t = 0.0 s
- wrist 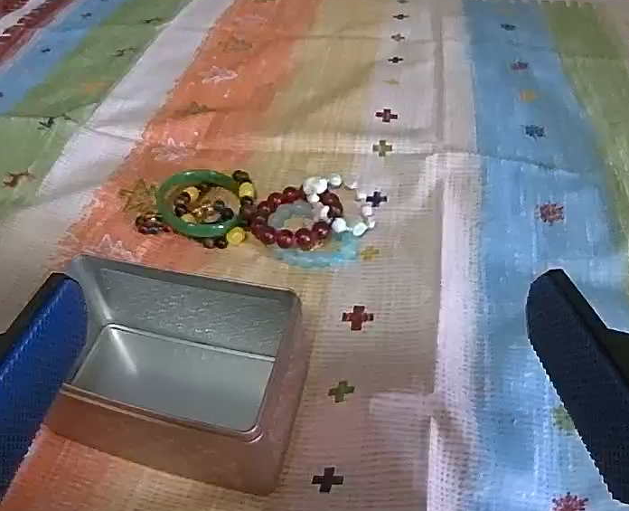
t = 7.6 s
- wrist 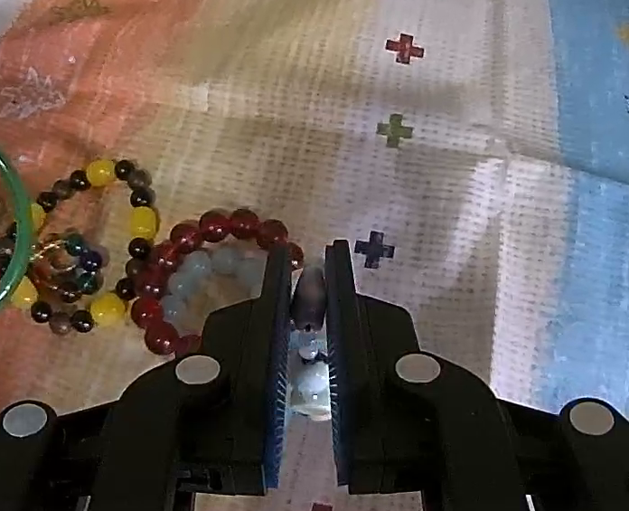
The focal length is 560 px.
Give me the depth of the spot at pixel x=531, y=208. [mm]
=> 231
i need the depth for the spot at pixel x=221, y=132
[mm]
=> 249
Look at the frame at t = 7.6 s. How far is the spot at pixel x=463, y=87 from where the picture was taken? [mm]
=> 258
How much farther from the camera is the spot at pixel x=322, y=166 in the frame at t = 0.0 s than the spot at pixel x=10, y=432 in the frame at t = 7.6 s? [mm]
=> 397
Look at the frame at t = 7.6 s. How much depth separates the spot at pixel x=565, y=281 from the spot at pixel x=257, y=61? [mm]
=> 41
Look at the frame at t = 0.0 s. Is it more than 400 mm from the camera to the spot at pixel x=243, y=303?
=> No.
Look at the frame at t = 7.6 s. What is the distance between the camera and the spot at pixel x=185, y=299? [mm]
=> 220
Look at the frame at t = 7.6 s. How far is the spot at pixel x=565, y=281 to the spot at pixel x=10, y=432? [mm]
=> 215
